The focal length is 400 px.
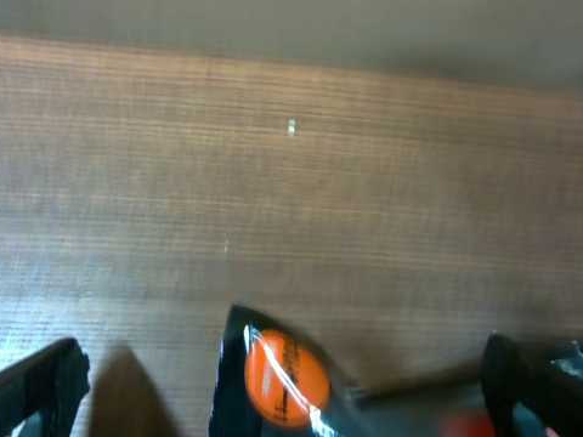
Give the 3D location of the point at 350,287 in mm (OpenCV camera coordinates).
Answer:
(19, 22, 125)

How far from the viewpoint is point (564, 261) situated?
138 mm

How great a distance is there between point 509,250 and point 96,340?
0.14 m

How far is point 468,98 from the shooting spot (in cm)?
16.4

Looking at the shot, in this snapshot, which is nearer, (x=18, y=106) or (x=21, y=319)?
(x=21, y=319)

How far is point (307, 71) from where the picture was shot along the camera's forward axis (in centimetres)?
16.2

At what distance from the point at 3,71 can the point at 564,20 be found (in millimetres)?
220

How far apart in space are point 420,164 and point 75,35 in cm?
14.9

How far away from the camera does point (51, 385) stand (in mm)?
82

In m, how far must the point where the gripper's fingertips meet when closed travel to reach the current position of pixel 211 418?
0.03

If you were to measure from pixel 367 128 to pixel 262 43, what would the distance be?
0.06 meters

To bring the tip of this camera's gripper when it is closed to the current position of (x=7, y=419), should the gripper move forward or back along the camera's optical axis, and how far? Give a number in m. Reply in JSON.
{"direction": "back", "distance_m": 0.026}

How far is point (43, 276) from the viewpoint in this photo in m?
0.12

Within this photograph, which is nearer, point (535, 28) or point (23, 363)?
point (23, 363)

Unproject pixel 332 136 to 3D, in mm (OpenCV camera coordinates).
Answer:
(15, -31, 149)

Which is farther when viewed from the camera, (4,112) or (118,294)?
(4,112)

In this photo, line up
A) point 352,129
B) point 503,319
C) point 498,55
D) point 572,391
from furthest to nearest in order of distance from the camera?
point 498,55, point 352,129, point 503,319, point 572,391

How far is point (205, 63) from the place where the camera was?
0.16 m

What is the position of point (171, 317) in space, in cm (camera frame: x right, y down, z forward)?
(-3.6, 2.9, 11.6)

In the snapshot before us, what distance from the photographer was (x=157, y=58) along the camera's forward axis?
156mm

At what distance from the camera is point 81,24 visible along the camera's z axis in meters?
0.16

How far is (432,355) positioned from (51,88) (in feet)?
0.53

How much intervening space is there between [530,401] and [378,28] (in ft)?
0.47

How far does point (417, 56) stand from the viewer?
17.3 cm

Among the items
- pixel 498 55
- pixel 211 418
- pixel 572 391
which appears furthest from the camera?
pixel 498 55

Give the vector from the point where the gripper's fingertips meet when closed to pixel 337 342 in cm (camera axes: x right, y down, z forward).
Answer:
(1.6, 0.3, 2.3)

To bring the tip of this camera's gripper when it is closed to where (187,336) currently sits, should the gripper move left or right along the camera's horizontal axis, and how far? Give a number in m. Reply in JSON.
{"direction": "left", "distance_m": 0.027}
